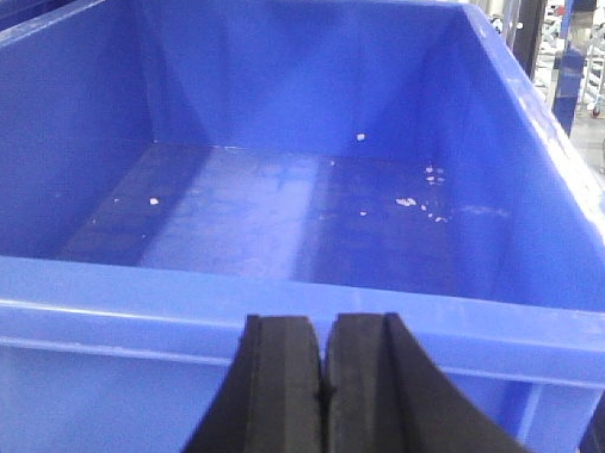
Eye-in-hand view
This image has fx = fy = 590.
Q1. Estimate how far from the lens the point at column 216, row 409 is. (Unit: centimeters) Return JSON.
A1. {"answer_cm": 8.7}

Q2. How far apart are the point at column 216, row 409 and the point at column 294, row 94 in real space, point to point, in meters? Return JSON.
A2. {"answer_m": 0.545}

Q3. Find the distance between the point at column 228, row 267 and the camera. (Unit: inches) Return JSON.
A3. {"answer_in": 18.3}

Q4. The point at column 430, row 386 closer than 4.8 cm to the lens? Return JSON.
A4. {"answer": false}

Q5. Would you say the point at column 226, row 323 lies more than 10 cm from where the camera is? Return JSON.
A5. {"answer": true}

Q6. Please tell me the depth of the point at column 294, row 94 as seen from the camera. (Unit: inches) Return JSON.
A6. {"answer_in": 23.9}

